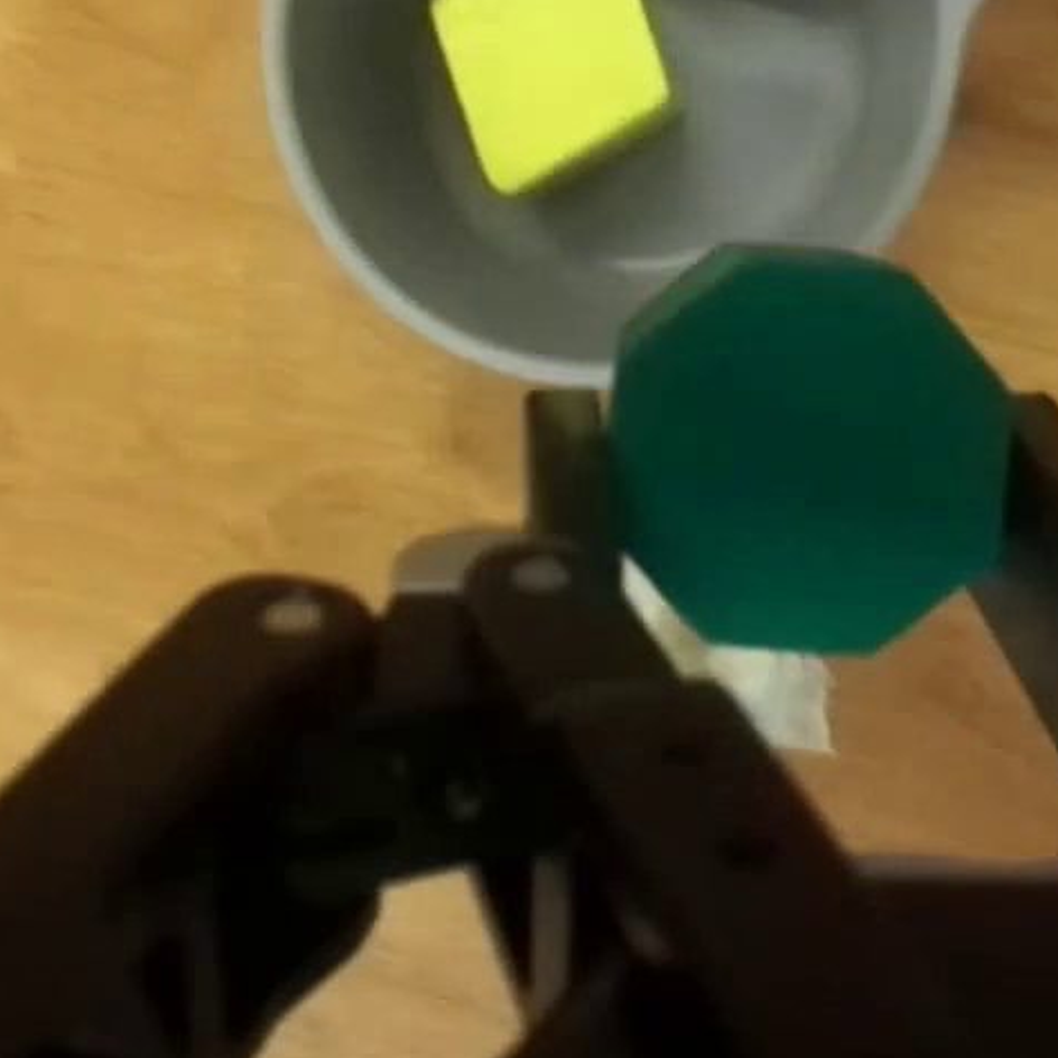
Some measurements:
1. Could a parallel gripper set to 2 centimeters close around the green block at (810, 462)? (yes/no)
No
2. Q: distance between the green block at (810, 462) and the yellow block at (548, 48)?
As the crow flies, the green block at (810, 462) to the yellow block at (548, 48) is 8.9 centimeters.
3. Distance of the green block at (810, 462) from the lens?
From the viewpoint of this photo, the green block at (810, 462) is 15.5 centimeters away.
